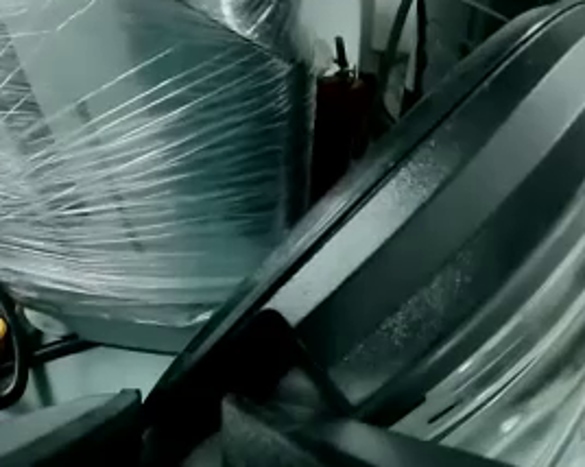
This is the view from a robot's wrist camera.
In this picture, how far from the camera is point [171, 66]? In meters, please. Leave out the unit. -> 0.278
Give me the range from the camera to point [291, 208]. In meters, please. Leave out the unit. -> 0.473
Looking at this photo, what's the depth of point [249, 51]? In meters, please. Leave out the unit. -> 0.298
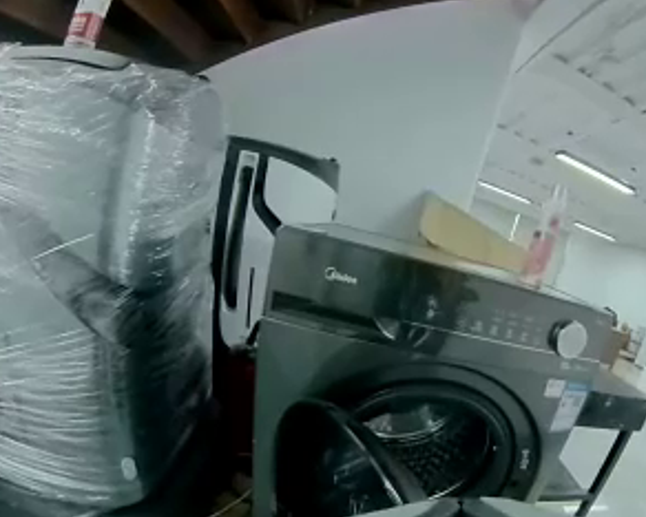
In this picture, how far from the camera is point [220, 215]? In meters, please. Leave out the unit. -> 1.386
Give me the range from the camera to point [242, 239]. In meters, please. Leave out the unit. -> 1.391
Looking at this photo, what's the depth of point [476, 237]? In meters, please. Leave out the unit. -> 1.291
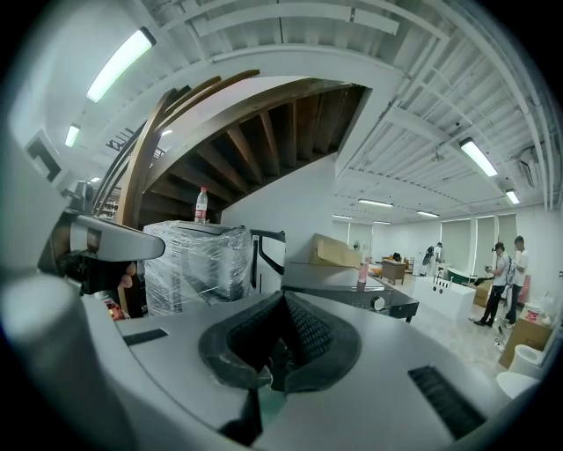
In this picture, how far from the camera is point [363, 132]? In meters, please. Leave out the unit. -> 1.271
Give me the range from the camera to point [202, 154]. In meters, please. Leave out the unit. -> 0.897
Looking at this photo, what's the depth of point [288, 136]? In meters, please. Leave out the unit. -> 1.259
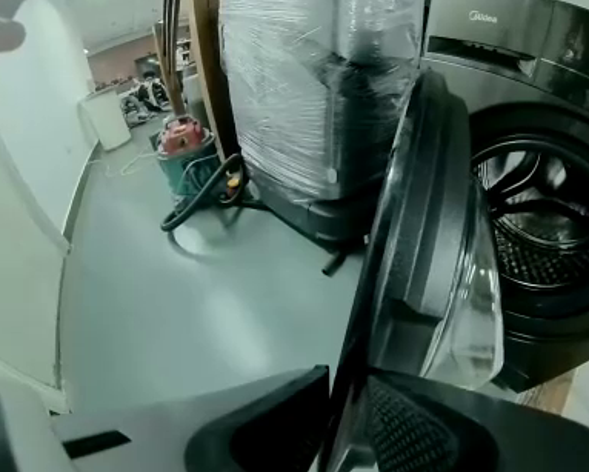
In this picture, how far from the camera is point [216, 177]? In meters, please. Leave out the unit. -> 1.036
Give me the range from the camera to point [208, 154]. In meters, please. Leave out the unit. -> 1.224
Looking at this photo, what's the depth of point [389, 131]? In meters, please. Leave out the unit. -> 0.767
